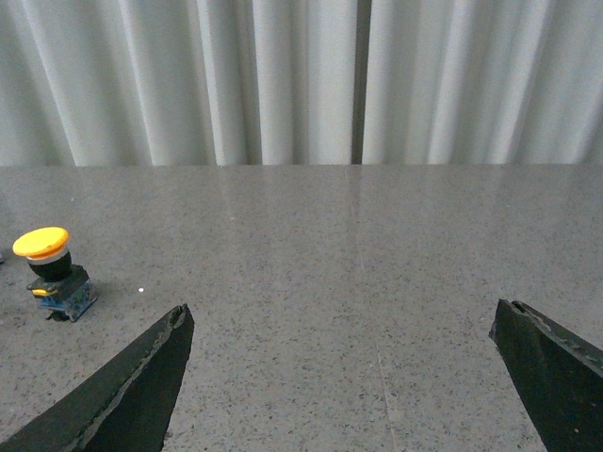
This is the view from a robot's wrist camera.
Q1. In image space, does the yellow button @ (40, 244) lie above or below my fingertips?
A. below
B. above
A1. B.

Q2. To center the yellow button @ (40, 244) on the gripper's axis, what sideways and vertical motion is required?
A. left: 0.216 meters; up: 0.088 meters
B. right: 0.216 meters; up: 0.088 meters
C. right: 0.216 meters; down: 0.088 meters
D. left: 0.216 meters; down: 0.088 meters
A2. D.

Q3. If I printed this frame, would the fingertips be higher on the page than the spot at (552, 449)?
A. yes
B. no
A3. A.

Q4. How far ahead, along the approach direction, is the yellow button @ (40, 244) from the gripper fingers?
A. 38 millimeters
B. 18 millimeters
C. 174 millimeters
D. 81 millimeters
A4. C.

